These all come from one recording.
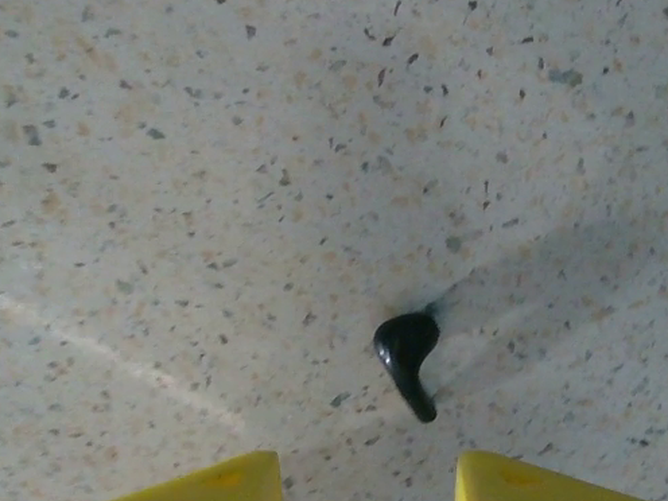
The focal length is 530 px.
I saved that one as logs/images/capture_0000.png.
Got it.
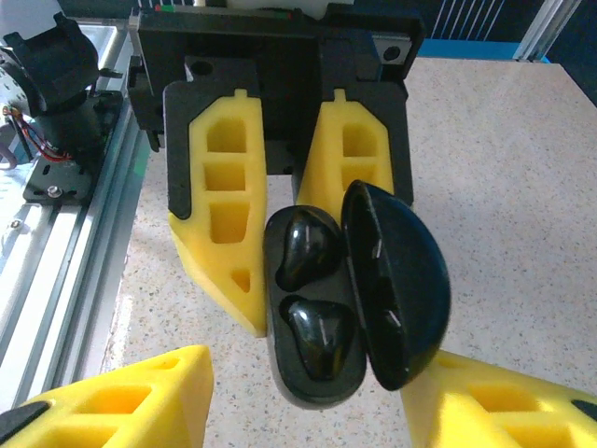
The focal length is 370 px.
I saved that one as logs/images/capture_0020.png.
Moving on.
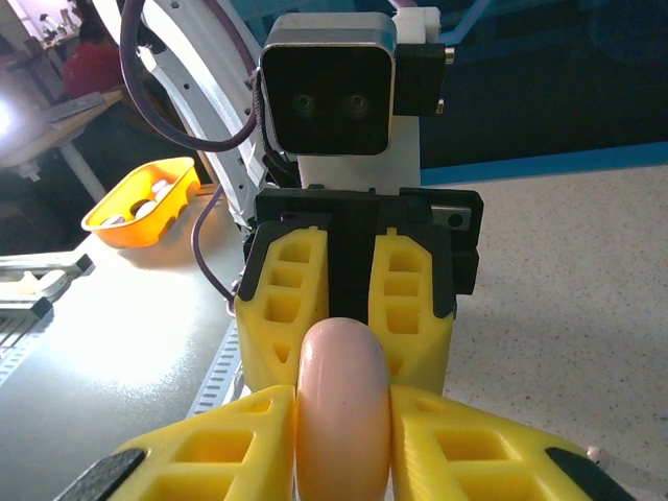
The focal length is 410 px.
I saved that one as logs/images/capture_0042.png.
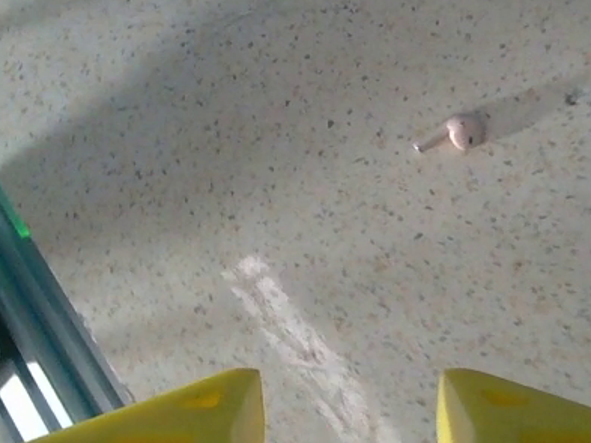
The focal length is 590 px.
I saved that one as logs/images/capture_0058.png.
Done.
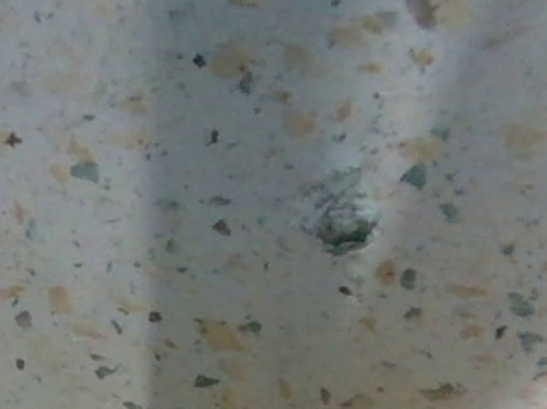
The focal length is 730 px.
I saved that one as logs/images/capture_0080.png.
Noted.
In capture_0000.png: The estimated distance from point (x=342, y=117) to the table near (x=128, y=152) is 5.0 centimetres.
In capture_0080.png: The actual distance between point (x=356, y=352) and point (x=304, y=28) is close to 3.3 centimetres.
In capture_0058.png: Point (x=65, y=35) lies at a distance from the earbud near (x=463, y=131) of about 26.5 centimetres.
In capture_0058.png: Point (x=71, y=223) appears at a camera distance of 37.4 centimetres.
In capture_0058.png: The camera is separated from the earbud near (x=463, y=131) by 26.8 centimetres.
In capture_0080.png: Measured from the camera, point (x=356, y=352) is 7.8 centimetres away.
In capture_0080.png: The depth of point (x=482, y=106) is 6.9 centimetres.
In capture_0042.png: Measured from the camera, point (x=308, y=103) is 13.4 centimetres away.
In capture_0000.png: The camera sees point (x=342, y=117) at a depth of 12.0 centimetres.
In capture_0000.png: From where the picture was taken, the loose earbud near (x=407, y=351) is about 12.3 centimetres away.
